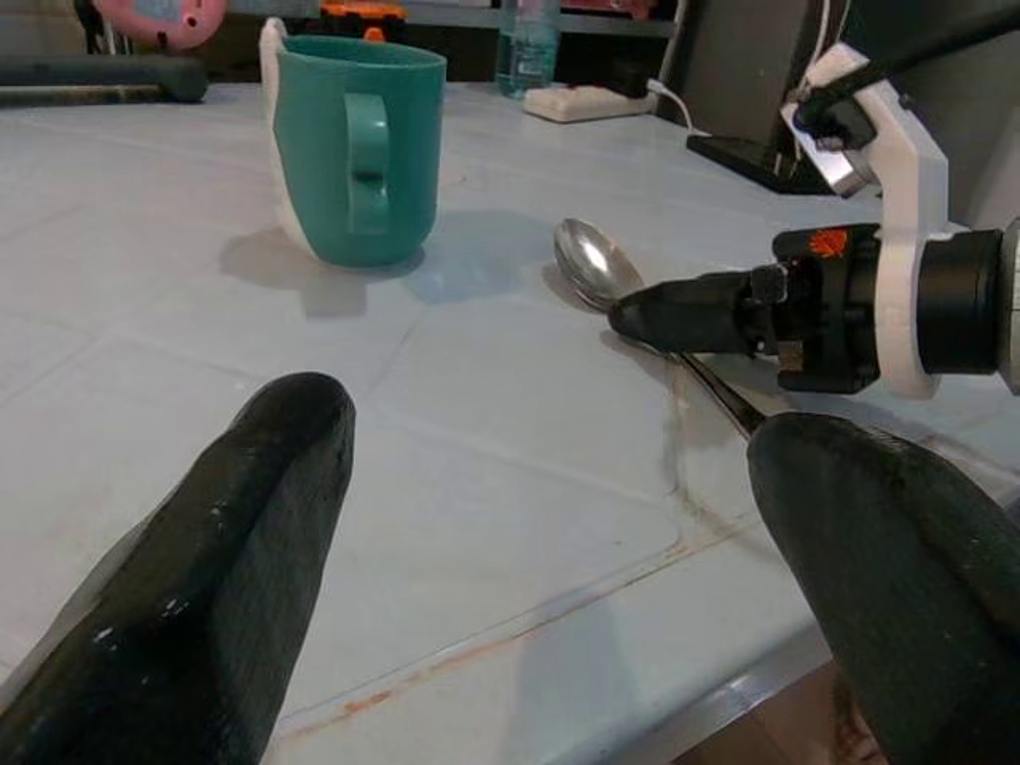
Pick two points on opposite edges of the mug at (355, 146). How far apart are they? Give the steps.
Real span ≈ 7.5 cm
Endpoints: (271, 140), (438, 152)
Apparent span = √((438 - 271)² + (152 - 140)²) = 167 px
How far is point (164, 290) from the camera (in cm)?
28.3
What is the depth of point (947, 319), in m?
0.202
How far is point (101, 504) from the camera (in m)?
0.178
